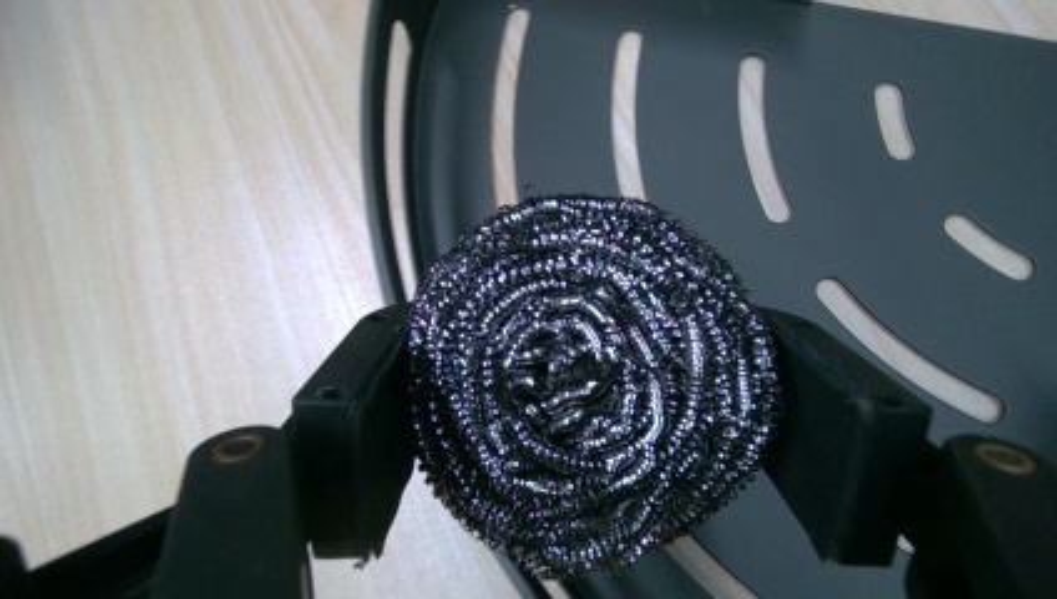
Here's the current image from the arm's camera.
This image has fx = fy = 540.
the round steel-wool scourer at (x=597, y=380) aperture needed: 5.1 centimetres
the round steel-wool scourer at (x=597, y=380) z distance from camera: 6.8 centimetres
